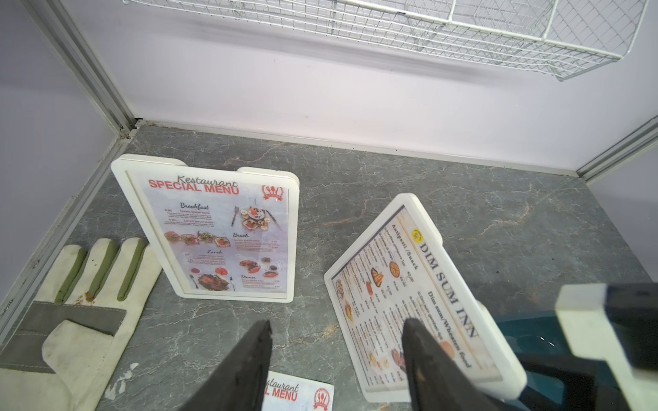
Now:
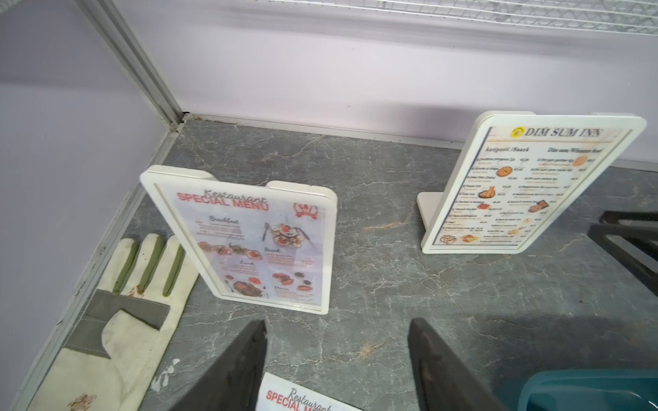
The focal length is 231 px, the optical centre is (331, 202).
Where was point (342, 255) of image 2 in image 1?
[304, 248]
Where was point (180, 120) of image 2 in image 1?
[132, 126]
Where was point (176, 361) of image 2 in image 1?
[134, 365]
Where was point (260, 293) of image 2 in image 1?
[226, 285]
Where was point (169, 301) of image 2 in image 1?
[125, 305]
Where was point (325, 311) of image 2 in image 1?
[290, 299]
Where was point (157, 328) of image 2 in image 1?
[111, 334]
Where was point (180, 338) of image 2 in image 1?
[139, 342]
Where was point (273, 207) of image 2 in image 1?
[243, 190]
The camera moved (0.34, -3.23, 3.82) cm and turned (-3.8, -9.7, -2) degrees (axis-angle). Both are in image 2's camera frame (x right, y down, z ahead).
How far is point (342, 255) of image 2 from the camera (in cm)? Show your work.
In image 1: (304, 248)
Lens distortion: small
With the camera's turn undone = (304, 248) rotated by (3.8, 9.7, 2) degrees = (342, 232)
Disparity in y = 232 − 255 = -23 px
Pixels from centre = 232 − 202 = 30 px
Depth = (focal length × move down − pixels from centre × move ahead) / disparity = (231 × (-3.23) − 30 × 3.82) / (-23) = (-746.13 − 114.6) / (-23) = -860.73 / (-23) = 37.4 cm
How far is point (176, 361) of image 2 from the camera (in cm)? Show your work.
In image 1: (134, 365)
Lens distortion: small, but non-square pixels can throw off triangulation
Depth ≈ 31.1 cm
